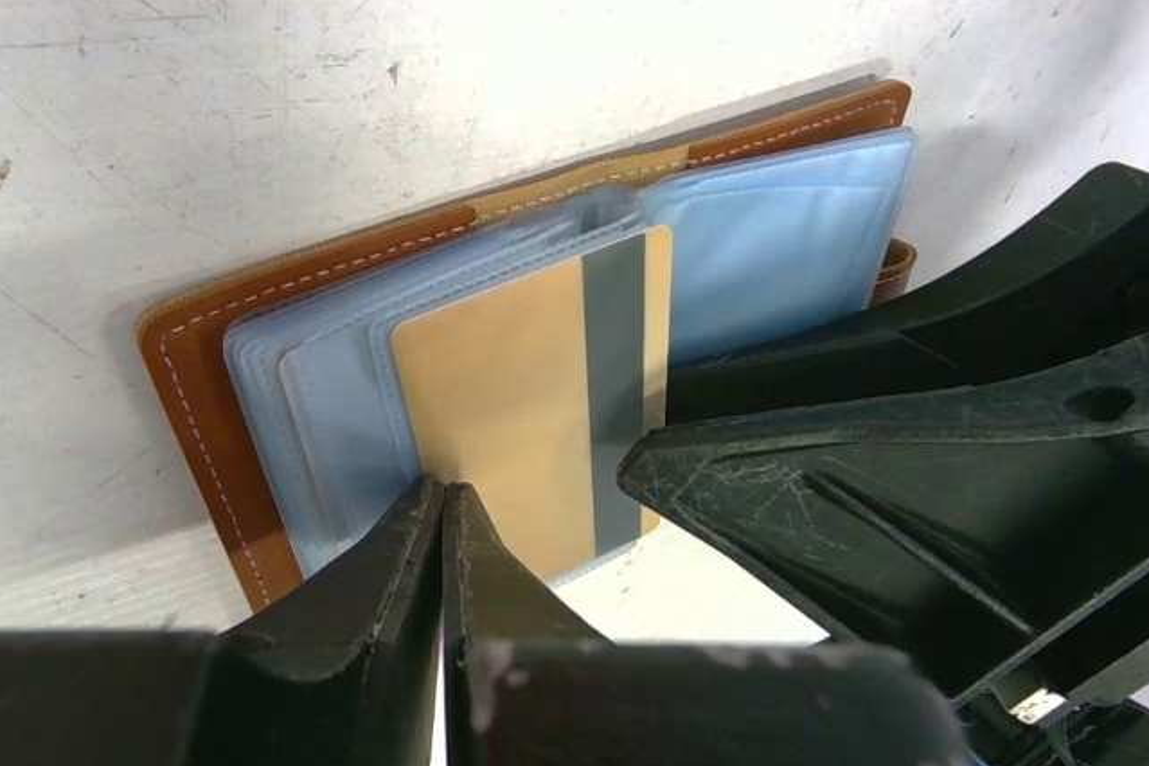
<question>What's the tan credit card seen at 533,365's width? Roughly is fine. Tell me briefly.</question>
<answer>In reality, the tan credit card seen at 533,365 is 5 centimetres wide.</answer>
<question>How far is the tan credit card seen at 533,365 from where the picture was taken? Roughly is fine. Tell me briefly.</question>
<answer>The range from the camera to the tan credit card seen at 533,365 is 14 centimetres.</answer>
